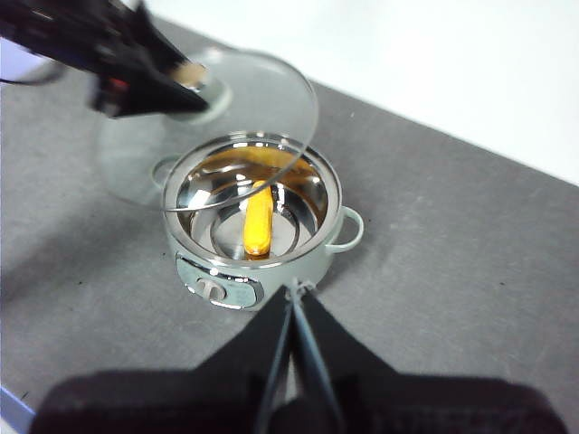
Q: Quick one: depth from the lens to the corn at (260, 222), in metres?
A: About 0.561 m
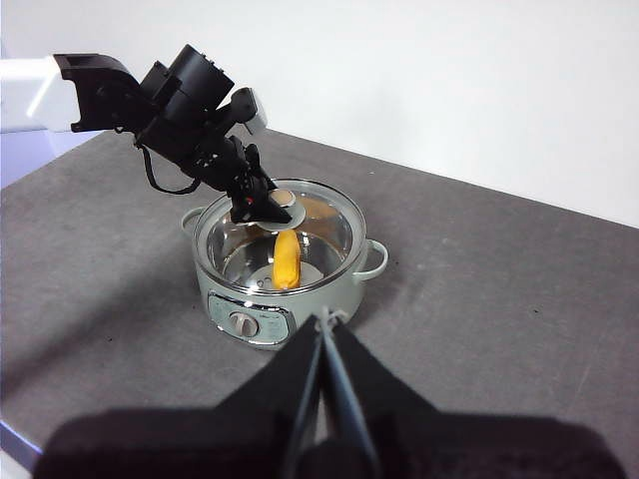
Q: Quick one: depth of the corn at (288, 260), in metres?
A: About 0.638 m
